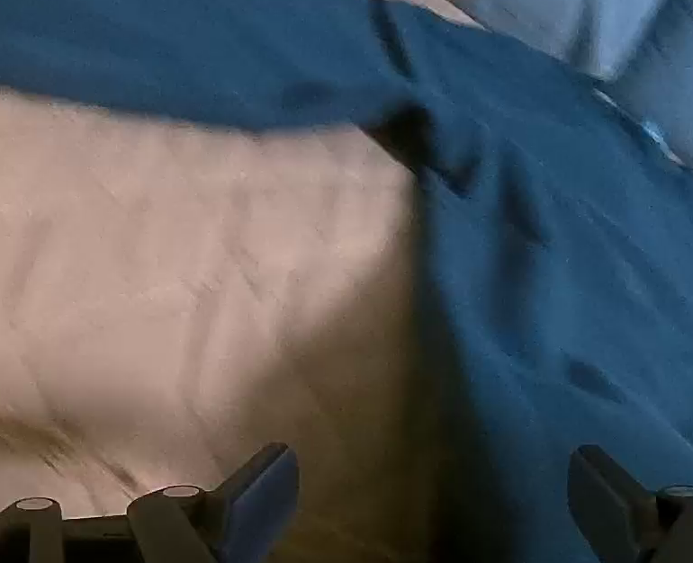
Question: What depth would a depth sensor at the camera report for the quilted beige bedspread at [81, 264]?
Answer: About 20.1 cm.

Question: Tell me the distance between the camera and point [412, 291].
Answer: Around 27.3 cm.

Question: Which is farther away in this picture, point [480, 161] or point [209, 344]?
Answer: Point [480, 161] is more distant.

Question: What distance separates point [6, 283] from the camera?
Answer: I'd estimate 18.3 cm.

Question: Tell me the distance between the camera and point [135, 49].
Answer: The camera is 26.7 cm from point [135, 49].

Question: I want to know how far point [391, 503] is from the camera.
Answer: The camera is 20.6 cm from point [391, 503].

Question: Tell me how far into the scene point [545, 30] sits, measured from the camera.
Answer: About 58.6 cm.

Question: distance between point [6, 283] and the quilted beige bedspread at [81, 264]?
Answer: That's roughly 2.6 cm.

